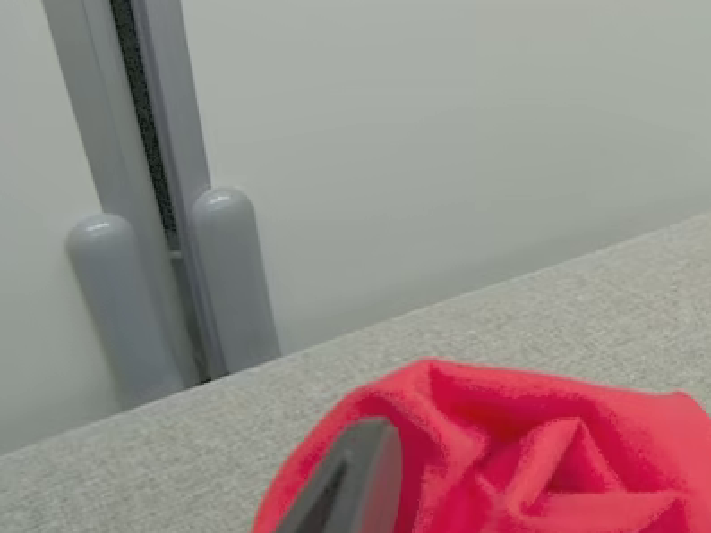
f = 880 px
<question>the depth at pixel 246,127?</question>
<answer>~58.7 centimeters</answer>
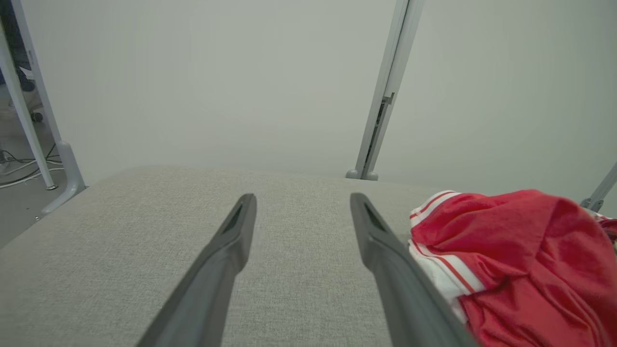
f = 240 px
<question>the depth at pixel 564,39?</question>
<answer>~63.0 centimeters</answer>
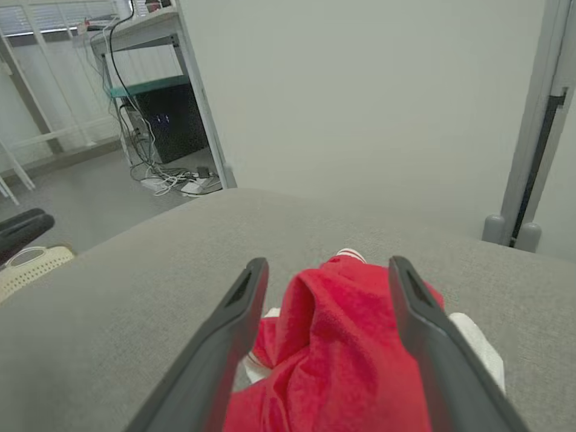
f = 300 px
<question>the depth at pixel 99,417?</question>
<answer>~24.6 centimeters</answer>
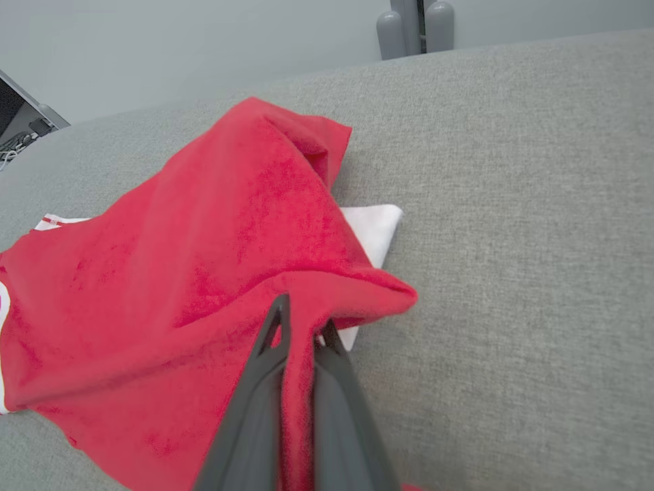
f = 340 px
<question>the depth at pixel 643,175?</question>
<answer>~16.2 centimeters</answer>
